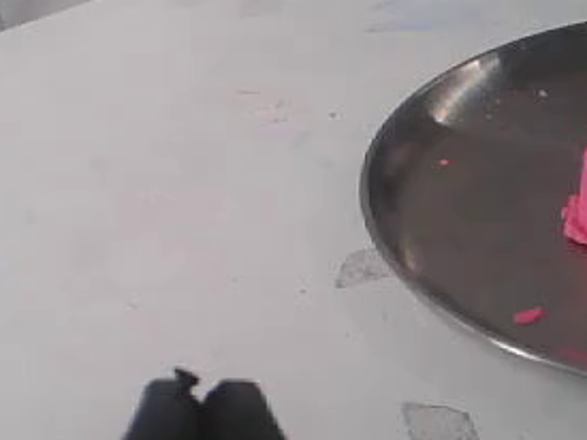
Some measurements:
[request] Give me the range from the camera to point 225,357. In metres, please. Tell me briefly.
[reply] Point 225,357 is at a depth of 0.387 m.
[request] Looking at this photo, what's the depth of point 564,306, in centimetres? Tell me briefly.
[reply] Along the camera's viewing axis, point 564,306 is 38.3 cm out.
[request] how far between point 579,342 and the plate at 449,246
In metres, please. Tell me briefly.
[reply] The vector from point 579,342 to the plate at 449,246 has a length of 0.070 m.
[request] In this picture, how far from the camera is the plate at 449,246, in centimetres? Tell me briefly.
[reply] The camera sees the plate at 449,246 at a depth of 42.0 cm.
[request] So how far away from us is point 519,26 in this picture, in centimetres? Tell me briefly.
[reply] The camera is separated from point 519,26 by 57.8 cm.
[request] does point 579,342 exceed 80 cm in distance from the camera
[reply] No
